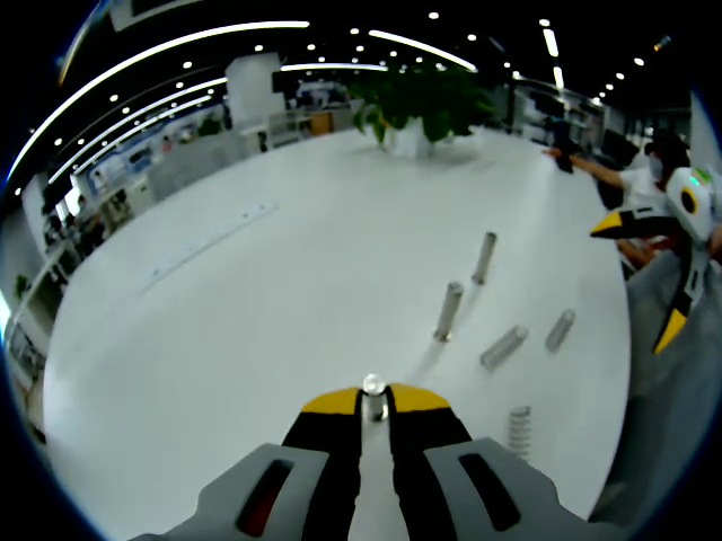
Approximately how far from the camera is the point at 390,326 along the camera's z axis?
8.06 inches

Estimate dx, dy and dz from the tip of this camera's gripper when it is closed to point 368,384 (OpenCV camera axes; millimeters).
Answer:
(-3, -5, -6)

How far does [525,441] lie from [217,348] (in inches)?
10.71

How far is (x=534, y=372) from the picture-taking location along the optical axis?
154mm

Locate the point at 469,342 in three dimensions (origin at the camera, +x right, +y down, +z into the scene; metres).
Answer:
(0.086, 0.056, 0.186)

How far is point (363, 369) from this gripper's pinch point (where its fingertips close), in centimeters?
6.2

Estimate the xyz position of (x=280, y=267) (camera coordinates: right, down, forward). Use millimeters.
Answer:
(-104, -10, 271)

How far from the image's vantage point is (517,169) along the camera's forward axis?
56.3cm

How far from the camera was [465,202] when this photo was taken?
0.379 m

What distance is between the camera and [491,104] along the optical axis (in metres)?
0.444

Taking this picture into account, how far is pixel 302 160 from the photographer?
2.114 ft

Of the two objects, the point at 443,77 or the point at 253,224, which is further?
the point at 443,77

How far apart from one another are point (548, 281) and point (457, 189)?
0.263m

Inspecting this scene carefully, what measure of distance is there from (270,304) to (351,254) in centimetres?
11.1

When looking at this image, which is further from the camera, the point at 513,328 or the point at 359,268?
the point at 359,268

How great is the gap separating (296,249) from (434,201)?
0.794 feet

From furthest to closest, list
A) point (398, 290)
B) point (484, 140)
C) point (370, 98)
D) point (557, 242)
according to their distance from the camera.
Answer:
point (484, 140) > point (370, 98) > point (557, 242) > point (398, 290)

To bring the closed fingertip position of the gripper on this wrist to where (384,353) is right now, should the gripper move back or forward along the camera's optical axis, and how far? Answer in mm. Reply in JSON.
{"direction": "forward", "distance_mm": 69}

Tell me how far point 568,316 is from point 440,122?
495 millimetres

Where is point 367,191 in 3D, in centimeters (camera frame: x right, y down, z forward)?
(-0.2, -15.8, 42.5)

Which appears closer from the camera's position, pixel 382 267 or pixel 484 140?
pixel 382 267

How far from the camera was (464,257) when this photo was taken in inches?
10.57

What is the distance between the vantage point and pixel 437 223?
0.326 m

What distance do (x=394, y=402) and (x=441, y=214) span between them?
0.314 m

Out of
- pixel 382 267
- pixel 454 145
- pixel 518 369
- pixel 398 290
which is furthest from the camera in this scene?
pixel 454 145

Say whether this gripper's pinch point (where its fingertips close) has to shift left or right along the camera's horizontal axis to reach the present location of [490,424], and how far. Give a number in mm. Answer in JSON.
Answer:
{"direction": "right", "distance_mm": 83}

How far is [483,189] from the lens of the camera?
424 mm
